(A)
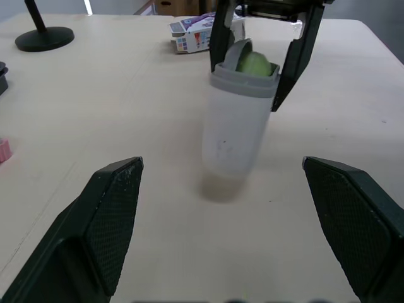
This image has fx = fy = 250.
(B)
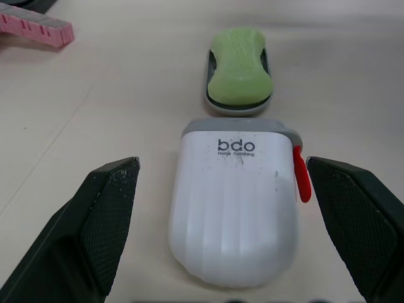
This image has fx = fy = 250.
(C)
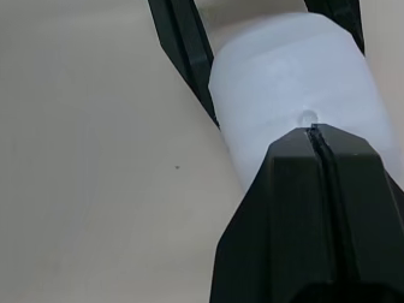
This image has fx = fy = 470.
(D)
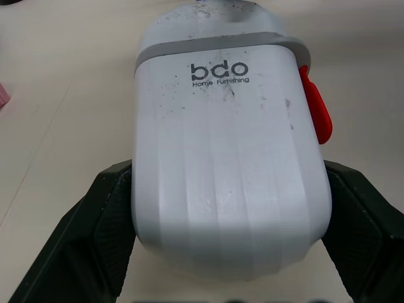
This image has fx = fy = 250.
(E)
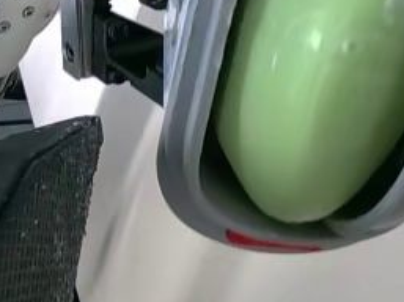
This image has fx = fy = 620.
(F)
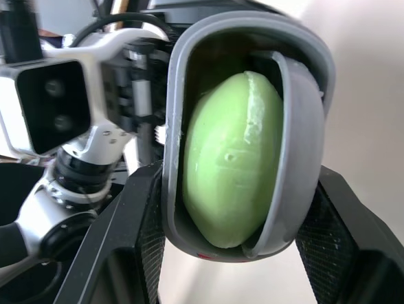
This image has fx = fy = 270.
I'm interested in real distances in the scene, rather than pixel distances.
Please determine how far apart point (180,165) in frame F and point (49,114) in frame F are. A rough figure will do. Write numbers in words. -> ten centimetres
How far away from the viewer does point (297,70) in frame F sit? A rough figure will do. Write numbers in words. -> six centimetres
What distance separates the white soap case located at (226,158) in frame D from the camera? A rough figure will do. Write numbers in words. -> seven centimetres
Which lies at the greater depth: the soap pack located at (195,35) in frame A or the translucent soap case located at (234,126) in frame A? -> the soap pack
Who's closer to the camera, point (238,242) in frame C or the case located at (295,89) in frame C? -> point (238,242) in frame C
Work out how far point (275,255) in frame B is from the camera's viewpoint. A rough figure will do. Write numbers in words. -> eleven centimetres
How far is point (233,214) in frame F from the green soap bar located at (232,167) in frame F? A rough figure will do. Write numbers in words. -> one centimetre
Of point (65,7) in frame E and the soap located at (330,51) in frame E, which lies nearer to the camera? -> the soap located at (330,51) in frame E
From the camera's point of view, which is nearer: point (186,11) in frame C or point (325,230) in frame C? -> point (325,230) in frame C
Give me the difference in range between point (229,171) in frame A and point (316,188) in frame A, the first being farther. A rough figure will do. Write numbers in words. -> nine centimetres
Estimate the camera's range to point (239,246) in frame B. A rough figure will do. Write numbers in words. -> eleven centimetres
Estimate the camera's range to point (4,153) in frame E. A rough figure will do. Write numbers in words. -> eight centimetres
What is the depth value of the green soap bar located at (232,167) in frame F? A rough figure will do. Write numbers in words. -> six centimetres
